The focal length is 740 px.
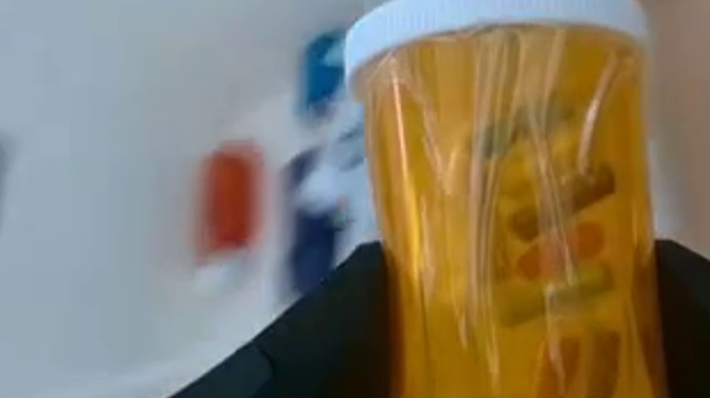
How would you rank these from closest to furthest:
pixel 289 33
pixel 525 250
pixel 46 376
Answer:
1. pixel 525 250
2. pixel 46 376
3. pixel 289 33

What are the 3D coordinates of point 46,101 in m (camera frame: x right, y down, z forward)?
(-0.191, -0.062, 0.485)

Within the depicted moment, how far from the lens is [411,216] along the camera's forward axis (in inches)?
3.60

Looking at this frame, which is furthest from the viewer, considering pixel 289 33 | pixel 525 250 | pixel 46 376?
pixel 289 33

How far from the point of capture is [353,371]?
78 mm

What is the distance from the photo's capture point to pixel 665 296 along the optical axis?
91mm

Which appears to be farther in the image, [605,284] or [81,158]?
[81,158]

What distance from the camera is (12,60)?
475 millimetres

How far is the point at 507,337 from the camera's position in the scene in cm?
8.4

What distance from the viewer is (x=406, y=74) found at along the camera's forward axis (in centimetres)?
9.2

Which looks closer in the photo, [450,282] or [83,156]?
[450,282]

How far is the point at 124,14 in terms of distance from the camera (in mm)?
488

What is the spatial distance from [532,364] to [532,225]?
16mm

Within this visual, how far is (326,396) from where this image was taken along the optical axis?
2.72 inches

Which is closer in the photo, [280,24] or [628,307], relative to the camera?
[628,307]

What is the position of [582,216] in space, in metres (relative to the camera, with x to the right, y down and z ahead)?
(0.027, 0.002, 0.084)

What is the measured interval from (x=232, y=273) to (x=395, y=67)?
45.2cm

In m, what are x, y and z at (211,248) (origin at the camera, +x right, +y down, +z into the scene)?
(-0.099, 0.034, 0.546)

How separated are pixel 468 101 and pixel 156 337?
1.476 feet

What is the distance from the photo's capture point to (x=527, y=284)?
8.4cm

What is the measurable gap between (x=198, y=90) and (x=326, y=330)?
494mm

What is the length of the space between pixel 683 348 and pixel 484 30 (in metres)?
0.045
